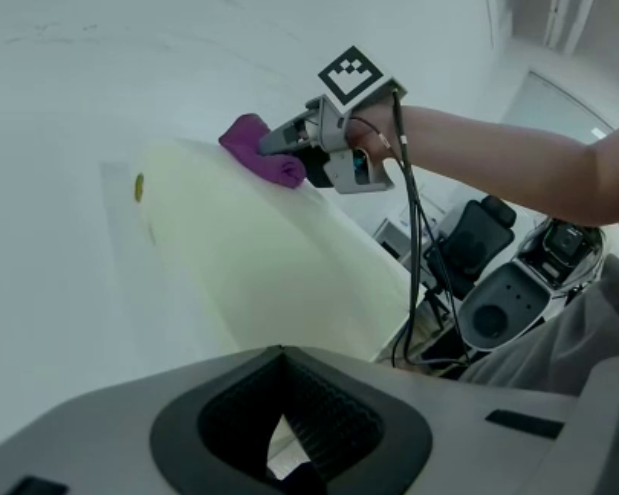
The surface at [480, 252] is farther from the camera than the surface at [93, 338] by 193.3 centimetres.
The surface at [98, 222] is farther from the camera than the surface at [138, 362] by 5.2 centimetres.
The surface at [431, 208] is farther from the camera than the surface at [344, 61] by 219.4 centimetres.
